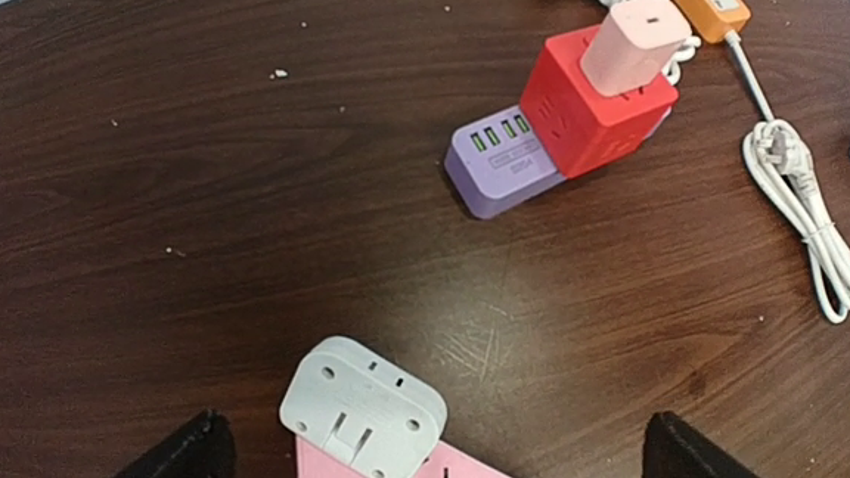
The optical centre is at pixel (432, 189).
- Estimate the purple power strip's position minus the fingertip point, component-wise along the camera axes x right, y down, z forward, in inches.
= (1.4, -2.7, 7.5)
